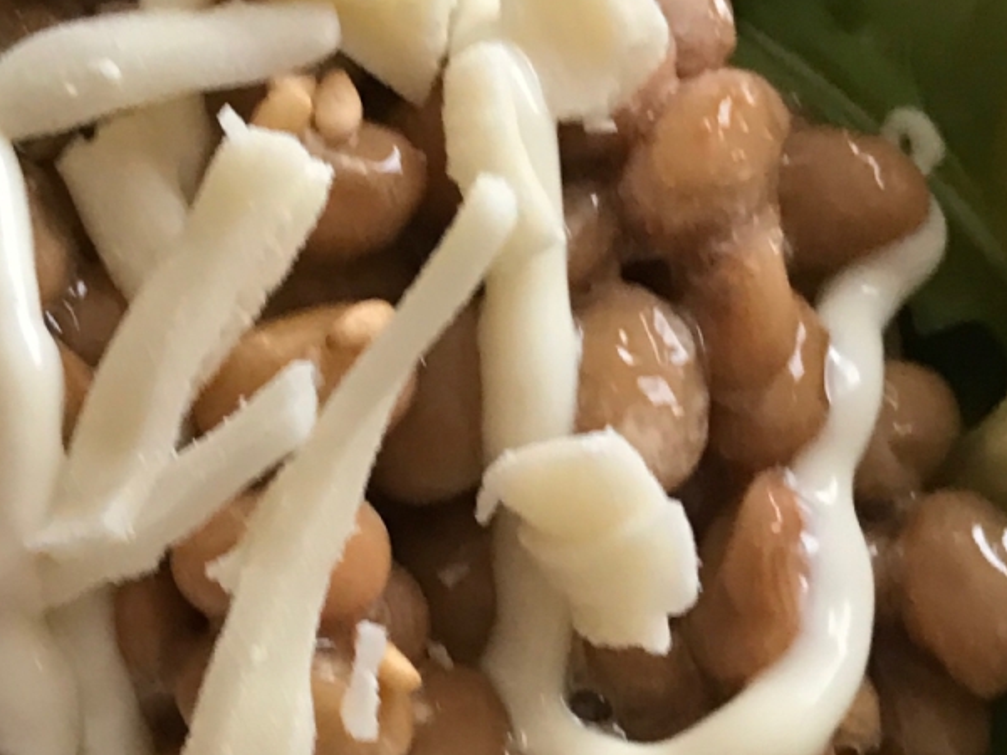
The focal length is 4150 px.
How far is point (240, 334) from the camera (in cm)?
22.3
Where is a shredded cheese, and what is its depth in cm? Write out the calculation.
Location: (183, 328)
Edge pixels: (56, 549), (291, 140)
Span in the image = sqrt((291 - 56)^2 + (549 - 140)^2) = 472 px
Real span: about 2.5 cm
Distance from the camera = focal length * real span / span in the image = 4150 * 2.5 / 472 = 22.0 cm
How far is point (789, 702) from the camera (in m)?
0.228
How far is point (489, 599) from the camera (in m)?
0.232
